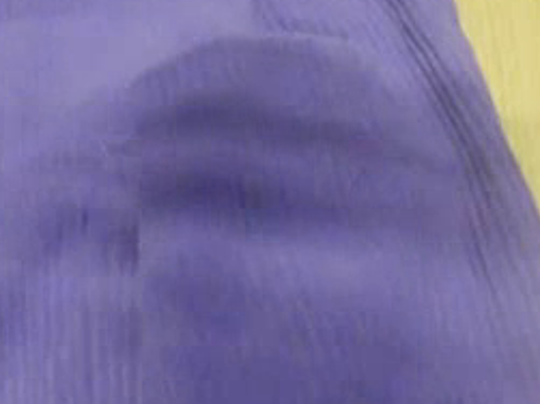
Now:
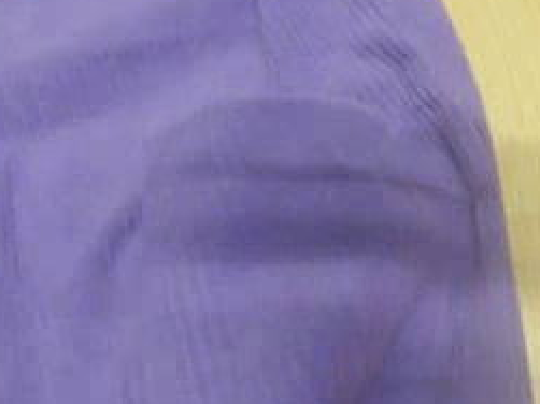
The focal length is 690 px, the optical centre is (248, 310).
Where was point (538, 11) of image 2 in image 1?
out of view
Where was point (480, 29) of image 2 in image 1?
out of view
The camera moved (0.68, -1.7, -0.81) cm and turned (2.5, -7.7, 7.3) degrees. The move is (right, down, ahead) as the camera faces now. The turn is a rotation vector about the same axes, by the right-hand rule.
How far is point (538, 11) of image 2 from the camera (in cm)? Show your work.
Match in image 1: out of view, so can't triangulate
Depth by eye ~ 18.6 cm
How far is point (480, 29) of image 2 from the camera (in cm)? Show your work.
Match in image 1: out of view, so can't triangulate
Depth by eye ~ 18.7 cm
